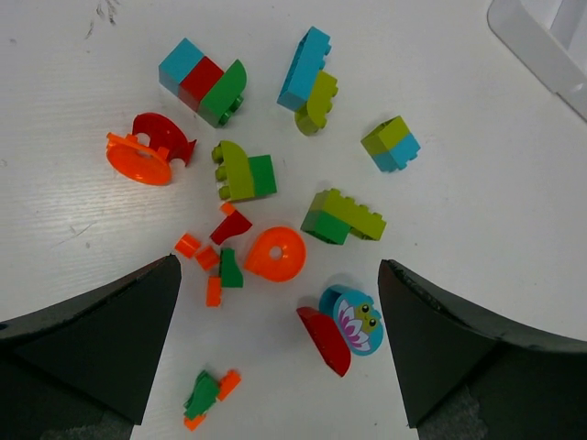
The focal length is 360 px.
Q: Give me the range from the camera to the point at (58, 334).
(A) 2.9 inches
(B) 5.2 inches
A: (A)
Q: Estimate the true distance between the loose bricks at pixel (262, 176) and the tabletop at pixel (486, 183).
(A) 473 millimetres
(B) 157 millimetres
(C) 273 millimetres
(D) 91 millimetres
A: (C)
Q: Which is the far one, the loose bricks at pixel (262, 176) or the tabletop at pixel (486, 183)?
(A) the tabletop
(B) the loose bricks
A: (A)
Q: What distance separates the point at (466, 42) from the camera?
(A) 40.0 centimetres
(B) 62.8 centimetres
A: (A)
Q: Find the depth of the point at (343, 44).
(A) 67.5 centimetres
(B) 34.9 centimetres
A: (B)
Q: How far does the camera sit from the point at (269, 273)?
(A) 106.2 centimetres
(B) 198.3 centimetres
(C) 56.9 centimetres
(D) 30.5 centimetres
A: (D)
